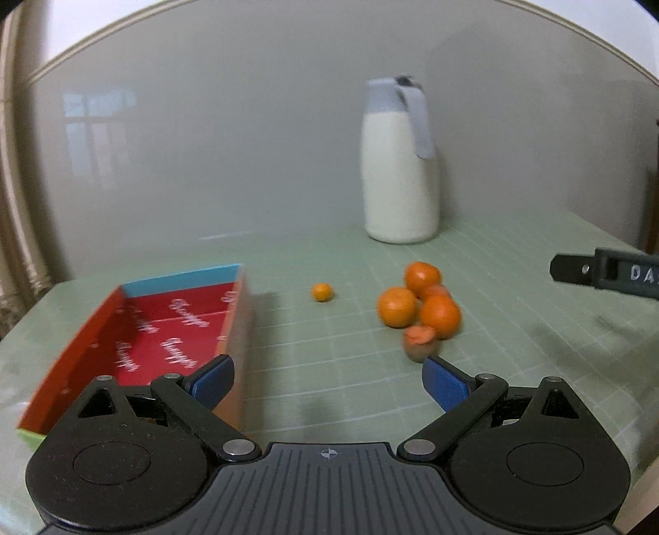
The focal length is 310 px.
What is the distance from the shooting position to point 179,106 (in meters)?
0.46

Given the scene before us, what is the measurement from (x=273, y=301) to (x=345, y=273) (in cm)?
10.6

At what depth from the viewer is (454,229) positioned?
1.737ft

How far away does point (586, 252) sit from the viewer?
39.3 cm

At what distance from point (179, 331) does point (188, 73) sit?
0.47 metres

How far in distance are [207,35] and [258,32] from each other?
0.10m

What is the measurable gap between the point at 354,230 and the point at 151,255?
1.412 ft

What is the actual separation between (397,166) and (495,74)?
37.5 centimetres

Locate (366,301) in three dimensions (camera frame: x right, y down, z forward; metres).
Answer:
(0.041, 0.019, 0.350)

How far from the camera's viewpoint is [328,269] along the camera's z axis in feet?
1.42

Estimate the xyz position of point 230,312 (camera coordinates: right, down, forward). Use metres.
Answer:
(-0.081, 0.023, 0.241)

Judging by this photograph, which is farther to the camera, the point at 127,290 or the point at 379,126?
the point at 379,126

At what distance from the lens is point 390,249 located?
0.47m

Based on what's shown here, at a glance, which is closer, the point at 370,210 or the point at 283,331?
the point at 283,331

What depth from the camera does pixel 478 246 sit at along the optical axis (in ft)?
1.49

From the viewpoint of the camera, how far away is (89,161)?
18.41 inches

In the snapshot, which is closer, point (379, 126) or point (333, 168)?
point (379, 126)

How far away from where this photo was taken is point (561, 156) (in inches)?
21.93

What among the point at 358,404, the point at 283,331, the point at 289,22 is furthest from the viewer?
the point at 289,22

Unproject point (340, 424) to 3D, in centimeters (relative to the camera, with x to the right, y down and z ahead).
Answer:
(0.7, 10.0, 20.5)

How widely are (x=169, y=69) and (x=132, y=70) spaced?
0.301 feet

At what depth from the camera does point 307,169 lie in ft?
1.78

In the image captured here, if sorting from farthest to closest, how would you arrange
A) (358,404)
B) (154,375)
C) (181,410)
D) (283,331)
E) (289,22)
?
(289,22) → (283,331) → (154,375) → (358,404) → (181,410)
